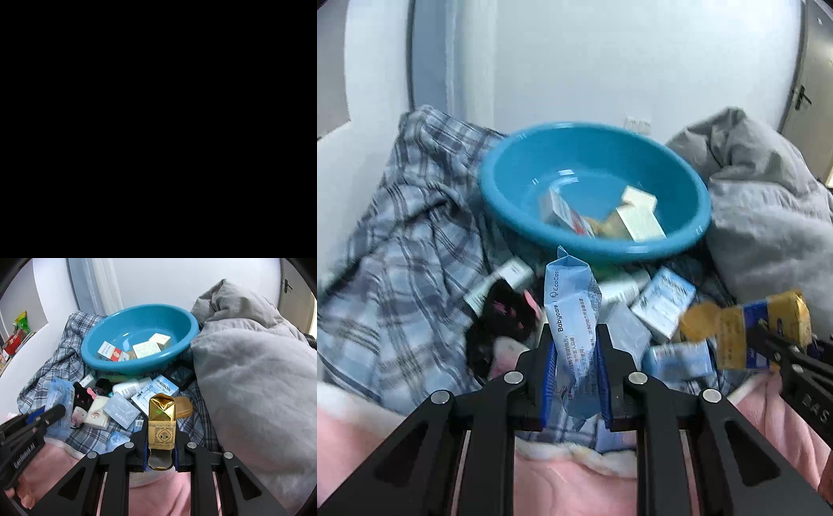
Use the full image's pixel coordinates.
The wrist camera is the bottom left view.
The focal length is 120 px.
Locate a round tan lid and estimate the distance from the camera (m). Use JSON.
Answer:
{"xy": [184, 407], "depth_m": 0.215}

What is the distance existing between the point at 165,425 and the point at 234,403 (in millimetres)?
83

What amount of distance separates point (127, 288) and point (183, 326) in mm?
1146

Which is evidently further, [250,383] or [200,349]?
[200,349]

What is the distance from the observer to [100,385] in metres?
0.268

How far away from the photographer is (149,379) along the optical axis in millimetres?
274

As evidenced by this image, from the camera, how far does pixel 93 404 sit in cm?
24.9

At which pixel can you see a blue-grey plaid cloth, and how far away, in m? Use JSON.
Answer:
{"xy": [59, 369], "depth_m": 0.283}

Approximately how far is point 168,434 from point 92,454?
5.6 centimetres

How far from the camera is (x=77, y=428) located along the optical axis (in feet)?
0.767

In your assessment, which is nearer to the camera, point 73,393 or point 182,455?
point 182,455

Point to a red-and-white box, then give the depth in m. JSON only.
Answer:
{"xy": [111, 353], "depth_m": 0.274}

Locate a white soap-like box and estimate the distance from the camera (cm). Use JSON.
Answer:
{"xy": [98, 415], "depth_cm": 23.2}

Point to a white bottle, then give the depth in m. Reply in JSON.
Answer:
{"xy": [129, 388], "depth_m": 0.253}

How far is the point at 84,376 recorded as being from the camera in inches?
12.20

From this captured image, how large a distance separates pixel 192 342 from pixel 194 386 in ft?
0.297

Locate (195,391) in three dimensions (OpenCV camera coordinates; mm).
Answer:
(75, 1, 235)

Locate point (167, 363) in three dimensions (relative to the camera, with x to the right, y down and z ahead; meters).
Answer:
(0.025, -0.068, 0.300)

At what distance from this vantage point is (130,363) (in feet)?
0.711

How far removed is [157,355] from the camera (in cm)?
21.9

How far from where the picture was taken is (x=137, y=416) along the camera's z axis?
237 mm

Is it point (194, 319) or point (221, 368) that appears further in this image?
point (194, 319)

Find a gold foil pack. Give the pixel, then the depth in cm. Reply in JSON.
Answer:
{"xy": [162, 423], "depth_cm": 8.6}
